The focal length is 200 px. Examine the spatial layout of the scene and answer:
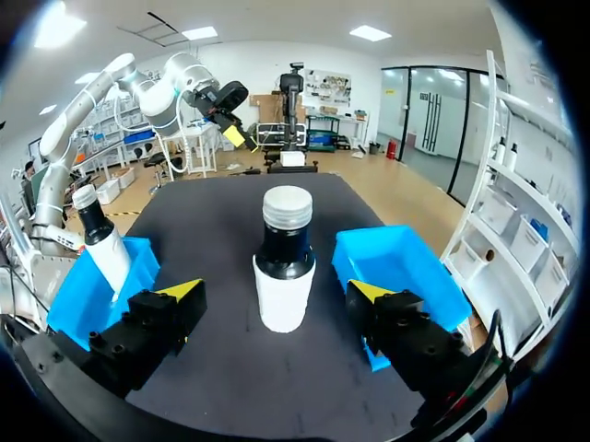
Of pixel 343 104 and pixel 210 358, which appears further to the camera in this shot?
pixel 343 104

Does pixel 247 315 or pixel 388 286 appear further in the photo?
pixel 388 286

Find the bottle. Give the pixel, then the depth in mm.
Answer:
(284, 262), 171 mm

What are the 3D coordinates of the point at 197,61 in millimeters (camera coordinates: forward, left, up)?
(366, 235, 420)

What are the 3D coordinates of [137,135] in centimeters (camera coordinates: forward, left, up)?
(305.9, 315.3, 171.7)

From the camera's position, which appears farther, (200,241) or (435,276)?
(200,241)

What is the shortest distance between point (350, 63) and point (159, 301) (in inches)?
205.62

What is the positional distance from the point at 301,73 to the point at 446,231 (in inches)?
161.45

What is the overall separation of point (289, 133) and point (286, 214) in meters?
2.58

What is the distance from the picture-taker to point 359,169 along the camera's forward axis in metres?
3.07

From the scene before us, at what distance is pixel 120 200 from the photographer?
2013 millimetres

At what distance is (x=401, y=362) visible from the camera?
0.155 feet

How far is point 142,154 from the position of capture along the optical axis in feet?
7.04

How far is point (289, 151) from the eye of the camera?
252.2 centimetres

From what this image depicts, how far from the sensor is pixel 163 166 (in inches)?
96.26

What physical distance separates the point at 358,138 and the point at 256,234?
4.84 m

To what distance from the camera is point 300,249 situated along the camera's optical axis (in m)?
0.17

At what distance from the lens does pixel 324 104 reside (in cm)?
396.1
